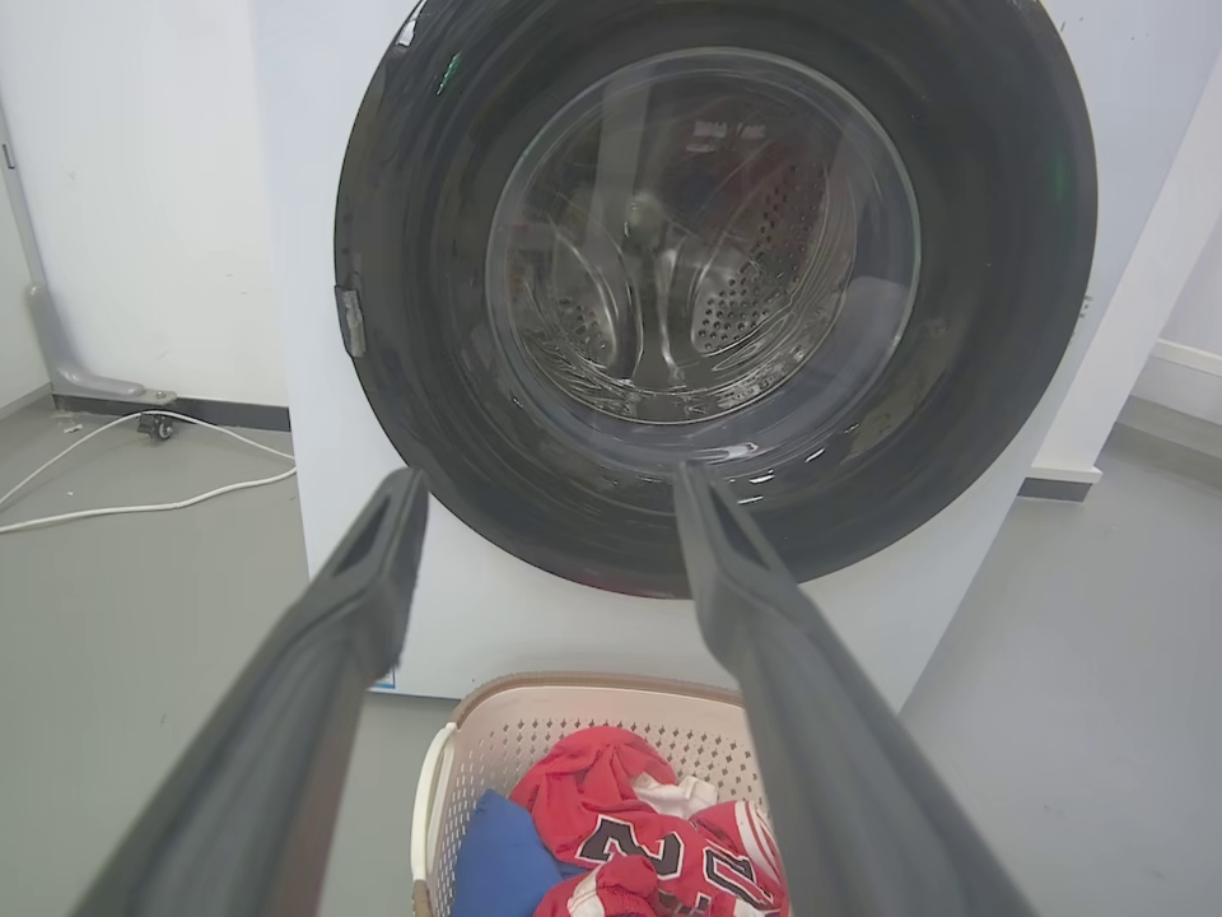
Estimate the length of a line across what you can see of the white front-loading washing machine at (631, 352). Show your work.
Actual size: about 54.7 cm
Endpoints: (287, 352), (1064, 352)
Size in the image = 1064 - 287 = 777 px
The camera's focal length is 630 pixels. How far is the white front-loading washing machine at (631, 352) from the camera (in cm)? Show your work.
Distance = focal length * actual size / size in the image = 630 * 54.7 / 777 = 44.4 cm
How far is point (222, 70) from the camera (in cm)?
89.0
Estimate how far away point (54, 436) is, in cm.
108.9
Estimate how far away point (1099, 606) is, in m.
0.93
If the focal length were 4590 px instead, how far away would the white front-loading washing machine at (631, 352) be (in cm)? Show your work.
Distance = focal length * actual size / size in the image = 4590 * 54.7 / 777 = 323.1 cm
